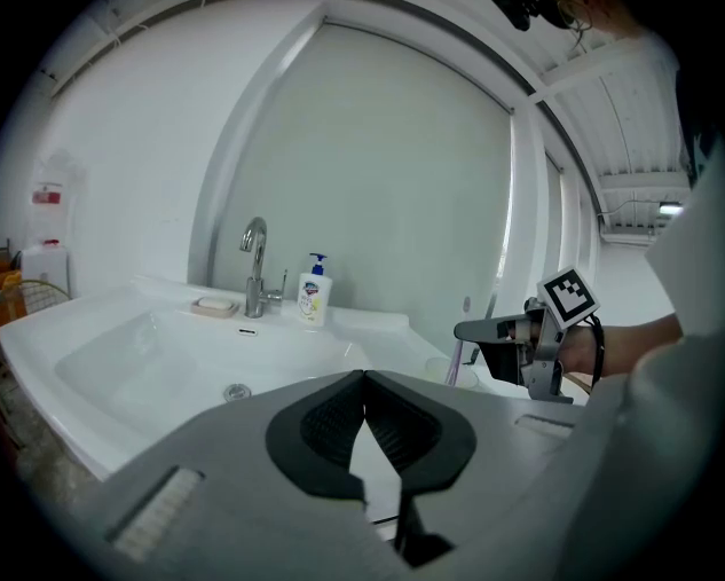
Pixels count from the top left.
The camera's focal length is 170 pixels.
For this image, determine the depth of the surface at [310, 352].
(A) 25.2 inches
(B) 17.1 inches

B

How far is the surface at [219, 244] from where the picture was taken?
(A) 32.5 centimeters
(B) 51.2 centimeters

B

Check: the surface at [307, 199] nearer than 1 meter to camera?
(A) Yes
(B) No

A

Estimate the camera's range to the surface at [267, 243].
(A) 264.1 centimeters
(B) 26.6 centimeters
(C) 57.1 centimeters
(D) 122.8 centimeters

C

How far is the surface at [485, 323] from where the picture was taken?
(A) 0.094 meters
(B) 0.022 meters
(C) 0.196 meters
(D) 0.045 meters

C

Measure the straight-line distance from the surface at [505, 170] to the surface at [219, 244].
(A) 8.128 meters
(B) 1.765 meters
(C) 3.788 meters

B

